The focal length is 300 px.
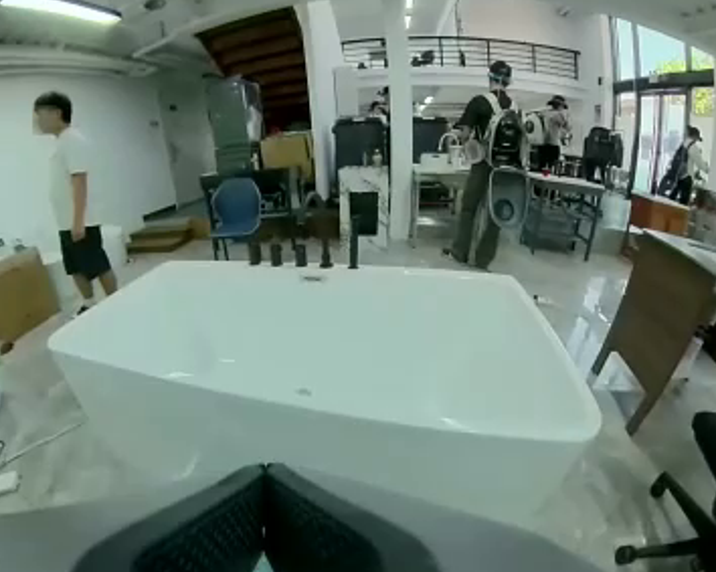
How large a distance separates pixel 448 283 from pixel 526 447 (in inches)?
26.36

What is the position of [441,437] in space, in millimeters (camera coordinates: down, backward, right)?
(270, -535, 164)

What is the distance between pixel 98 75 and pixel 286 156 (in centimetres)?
302.8

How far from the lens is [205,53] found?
154.25 inches

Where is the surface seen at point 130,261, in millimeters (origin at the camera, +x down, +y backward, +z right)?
(-371, -3150, -2803)

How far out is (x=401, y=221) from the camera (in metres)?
3.522

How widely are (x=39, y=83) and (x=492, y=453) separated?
4.832 metres

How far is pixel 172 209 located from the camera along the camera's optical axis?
4814 millimetres

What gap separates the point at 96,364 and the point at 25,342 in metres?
2.050

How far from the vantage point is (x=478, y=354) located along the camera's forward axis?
105.5cm

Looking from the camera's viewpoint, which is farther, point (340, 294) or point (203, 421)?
point (340, 294)

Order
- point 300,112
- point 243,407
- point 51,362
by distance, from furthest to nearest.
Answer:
point 300,112
point 51,362
point 243,407

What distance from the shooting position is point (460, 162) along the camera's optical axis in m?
3.220

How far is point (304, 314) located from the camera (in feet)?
3.887

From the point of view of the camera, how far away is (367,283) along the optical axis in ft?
3.774

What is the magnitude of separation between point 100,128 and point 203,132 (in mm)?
2602

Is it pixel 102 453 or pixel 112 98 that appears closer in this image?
pixel 102 453

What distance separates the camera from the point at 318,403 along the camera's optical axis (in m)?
0.559

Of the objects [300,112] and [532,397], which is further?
[300,112]

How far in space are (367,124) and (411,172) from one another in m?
0.805

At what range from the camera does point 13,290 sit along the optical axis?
1.479 m

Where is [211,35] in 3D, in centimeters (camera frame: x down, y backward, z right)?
(-352.3, -328.4, -173.3)

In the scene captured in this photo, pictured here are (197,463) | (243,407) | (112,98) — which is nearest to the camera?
(243,407)
